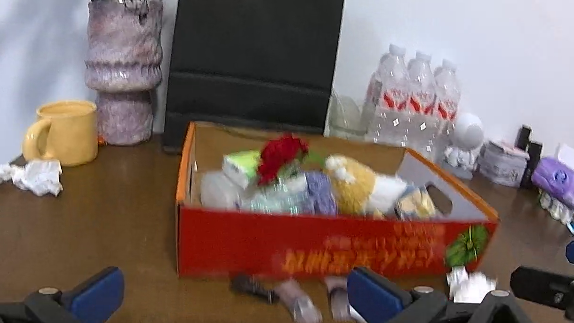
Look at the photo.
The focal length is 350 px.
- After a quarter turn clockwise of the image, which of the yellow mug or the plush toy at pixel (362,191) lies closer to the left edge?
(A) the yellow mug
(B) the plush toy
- (B) the plush toy
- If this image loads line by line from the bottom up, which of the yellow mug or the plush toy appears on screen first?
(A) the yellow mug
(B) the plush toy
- (B) the plush toy
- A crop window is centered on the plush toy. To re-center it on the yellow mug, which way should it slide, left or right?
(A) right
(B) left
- (B) left
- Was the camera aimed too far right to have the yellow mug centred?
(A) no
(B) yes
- (B) yes
